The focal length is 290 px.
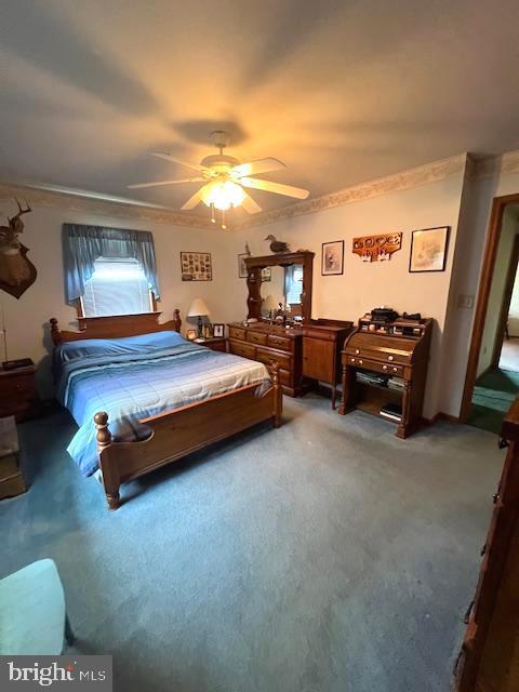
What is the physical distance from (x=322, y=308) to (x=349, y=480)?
222 cm

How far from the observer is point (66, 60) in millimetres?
1354

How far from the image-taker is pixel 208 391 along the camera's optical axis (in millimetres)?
2453

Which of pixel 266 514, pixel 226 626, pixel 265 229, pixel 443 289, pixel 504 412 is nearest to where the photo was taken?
pixel 226 626

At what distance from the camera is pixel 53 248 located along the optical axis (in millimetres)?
3334

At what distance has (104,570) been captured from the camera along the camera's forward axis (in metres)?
1.52

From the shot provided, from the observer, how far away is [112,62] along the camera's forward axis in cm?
137

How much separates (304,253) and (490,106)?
84.5 inches

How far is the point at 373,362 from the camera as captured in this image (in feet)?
9.46

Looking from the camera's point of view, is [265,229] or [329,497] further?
[265,229]

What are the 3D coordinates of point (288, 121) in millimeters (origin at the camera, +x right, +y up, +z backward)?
(189, 1483, -1893)

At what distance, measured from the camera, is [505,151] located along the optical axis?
2.37 metres

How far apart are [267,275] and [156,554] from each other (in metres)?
3.69

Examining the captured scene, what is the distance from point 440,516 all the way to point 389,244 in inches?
97.0

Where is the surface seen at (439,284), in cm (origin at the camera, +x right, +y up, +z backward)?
(172, 58, -274)

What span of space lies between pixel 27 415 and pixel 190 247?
304 cm

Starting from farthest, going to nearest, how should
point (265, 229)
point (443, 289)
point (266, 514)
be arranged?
point (265, 229)
point (443, 289)
point (266, 514)

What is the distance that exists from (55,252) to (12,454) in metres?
2.34

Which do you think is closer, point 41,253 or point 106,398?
point 106,398

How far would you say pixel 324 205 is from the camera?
11.5ft

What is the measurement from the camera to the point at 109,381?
254 cm

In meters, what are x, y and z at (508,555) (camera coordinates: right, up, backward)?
(0.71, -0.60, -0.82)

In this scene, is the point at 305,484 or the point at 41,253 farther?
the point at 41,253
